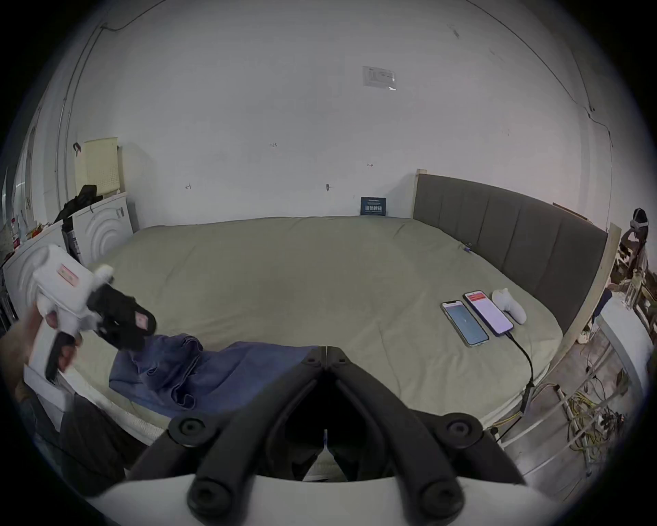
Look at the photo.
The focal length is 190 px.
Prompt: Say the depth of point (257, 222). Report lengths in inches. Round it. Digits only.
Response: 41

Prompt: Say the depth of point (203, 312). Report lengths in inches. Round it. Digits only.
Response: 15

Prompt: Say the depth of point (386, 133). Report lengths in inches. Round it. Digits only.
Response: 41

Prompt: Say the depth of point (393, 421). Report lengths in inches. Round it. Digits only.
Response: 2

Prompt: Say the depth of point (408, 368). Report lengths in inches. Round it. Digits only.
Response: 11

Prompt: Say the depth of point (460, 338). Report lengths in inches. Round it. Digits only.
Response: 13

